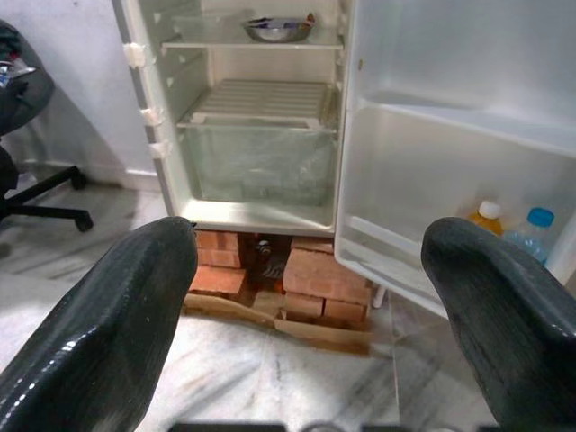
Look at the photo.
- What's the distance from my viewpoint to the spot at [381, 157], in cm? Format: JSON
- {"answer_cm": 63.1}
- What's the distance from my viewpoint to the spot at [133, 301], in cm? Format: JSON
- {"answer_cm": 6.3}
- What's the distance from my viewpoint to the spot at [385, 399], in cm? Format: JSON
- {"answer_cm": 81.3}
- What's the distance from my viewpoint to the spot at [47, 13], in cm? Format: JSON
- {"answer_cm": 110.5}
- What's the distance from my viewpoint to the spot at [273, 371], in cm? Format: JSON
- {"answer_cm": 86.8}
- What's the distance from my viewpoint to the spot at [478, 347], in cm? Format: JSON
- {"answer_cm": 7.7}
